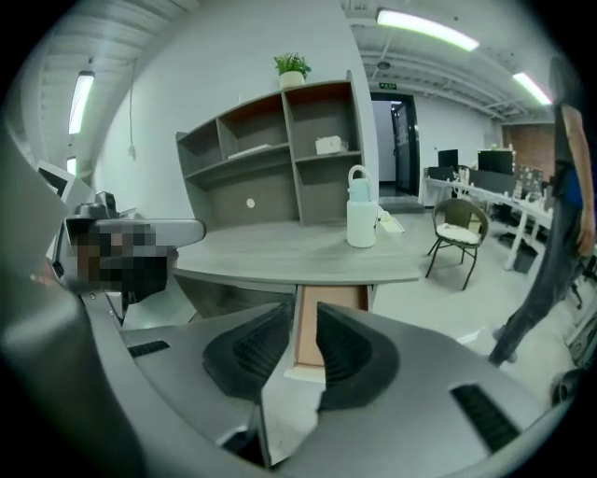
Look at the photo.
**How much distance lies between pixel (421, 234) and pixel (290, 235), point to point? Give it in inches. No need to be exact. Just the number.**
82

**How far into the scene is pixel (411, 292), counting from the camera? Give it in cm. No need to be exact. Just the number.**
91

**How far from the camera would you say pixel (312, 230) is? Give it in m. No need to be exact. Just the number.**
0.53

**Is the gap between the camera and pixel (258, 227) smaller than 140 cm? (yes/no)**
Yes.

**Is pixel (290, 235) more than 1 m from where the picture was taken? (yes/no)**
No.

